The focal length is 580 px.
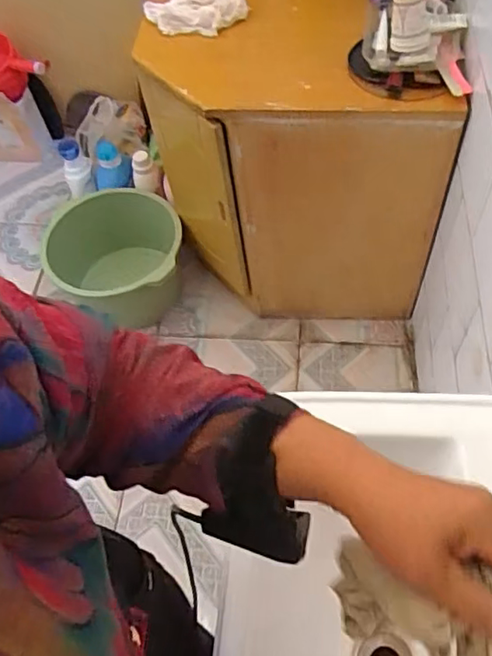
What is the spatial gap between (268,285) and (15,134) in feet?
3.649

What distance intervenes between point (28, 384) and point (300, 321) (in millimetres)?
1376

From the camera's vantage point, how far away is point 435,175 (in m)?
1.122

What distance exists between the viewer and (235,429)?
365 mm

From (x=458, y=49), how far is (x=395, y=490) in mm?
1016

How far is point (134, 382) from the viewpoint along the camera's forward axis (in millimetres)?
379

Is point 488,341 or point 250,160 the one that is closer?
point 488,341

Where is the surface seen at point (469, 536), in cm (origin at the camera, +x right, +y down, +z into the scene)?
(12.3, 11.4, 31.6)

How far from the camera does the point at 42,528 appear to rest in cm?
29.2

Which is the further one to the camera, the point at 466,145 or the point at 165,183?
the point at 165,183

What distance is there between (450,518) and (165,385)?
188mm

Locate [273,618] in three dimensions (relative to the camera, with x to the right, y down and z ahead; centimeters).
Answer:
(3.3, 32.6, 67.2)

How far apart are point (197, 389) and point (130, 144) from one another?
1.644 meters

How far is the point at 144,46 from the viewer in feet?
4.114

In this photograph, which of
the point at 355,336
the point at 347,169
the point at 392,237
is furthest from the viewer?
the point at 355,336

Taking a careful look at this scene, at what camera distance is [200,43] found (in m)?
1.219

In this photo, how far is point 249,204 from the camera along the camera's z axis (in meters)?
1.279

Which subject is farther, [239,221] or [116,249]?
[116,249]

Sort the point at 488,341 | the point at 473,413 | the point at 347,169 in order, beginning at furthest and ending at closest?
the point at 347,169
the point at 488,341
the point at 473,413

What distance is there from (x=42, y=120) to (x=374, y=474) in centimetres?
194.9

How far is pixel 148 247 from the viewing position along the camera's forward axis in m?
1.825

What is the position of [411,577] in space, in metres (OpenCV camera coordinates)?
(0.094, 0.141, 0.332)

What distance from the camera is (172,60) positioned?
1235 millimetres
